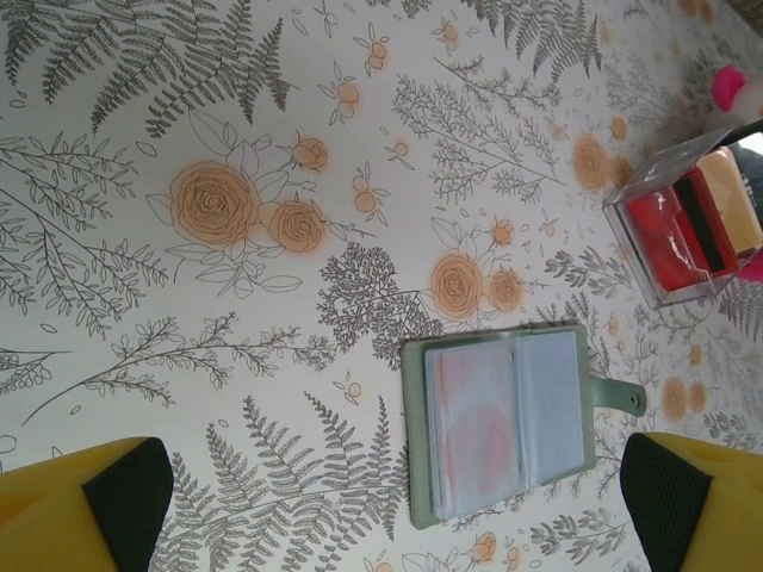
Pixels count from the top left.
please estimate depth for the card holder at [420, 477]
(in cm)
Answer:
The depth is 25.8 centimeters.
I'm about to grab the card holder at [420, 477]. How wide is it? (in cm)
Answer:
Looks like 10.2 centimeters.
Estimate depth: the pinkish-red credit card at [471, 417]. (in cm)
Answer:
26.9 centimeters, roughly.
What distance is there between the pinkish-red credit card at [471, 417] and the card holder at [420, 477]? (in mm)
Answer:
Roughly 44 millimeters in a straight line.
